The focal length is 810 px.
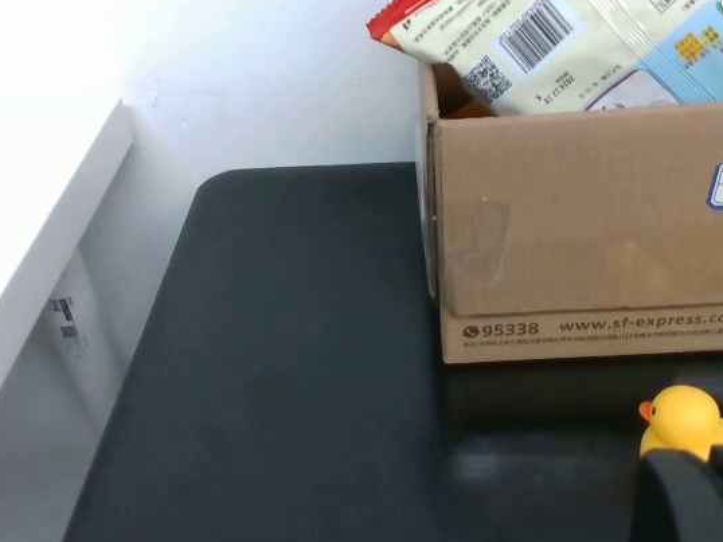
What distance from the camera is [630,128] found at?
0.341m

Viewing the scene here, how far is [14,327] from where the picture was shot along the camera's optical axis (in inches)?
18.60

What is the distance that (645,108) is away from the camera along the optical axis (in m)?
0.339

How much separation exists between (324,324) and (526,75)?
0.181 metres

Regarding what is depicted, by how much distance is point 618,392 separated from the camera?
40.6 cm

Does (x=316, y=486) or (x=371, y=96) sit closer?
(x=316, y=486)

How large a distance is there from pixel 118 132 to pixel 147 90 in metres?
0.040

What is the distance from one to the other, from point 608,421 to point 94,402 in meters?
0.462

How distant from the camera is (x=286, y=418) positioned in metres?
0.409

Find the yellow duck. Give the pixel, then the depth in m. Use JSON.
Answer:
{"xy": [686, 422], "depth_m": 0.343}

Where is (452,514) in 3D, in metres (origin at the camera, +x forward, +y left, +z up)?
(0.355, -0.040, -0.108)

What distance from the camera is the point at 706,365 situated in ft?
1.364

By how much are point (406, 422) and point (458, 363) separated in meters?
0.050

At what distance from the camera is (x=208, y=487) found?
378 mm

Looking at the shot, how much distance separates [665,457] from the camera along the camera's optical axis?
4.10 inches

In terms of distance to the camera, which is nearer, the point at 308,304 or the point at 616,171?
the point at 616,171

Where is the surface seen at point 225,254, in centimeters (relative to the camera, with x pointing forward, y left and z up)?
(53.2, 8.9, 1.0)

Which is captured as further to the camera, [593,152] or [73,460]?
[73,460]
